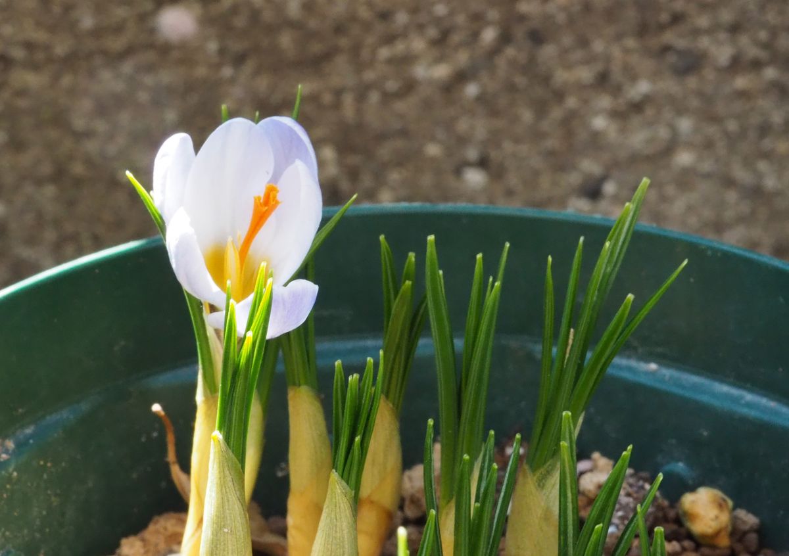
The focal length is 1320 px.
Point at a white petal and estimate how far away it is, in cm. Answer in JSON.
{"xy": [228, 181], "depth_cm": 22.3}
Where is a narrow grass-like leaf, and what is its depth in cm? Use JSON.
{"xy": [443, 370], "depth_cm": 22.9}
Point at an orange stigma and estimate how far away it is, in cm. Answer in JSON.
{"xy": [259, 218], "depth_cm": 22.0}
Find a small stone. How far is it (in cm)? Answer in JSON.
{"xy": [707, 516], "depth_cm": 26.5}
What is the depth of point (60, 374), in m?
0.26
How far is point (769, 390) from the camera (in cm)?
26.7
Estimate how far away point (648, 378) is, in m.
0.28
